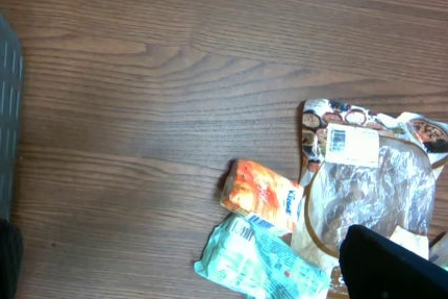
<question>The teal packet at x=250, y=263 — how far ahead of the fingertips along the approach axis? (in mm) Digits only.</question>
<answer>168</answer>
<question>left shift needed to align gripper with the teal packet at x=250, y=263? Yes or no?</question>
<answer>no</answer>
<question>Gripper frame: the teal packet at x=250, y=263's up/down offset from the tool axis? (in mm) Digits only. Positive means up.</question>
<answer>-204</answer>
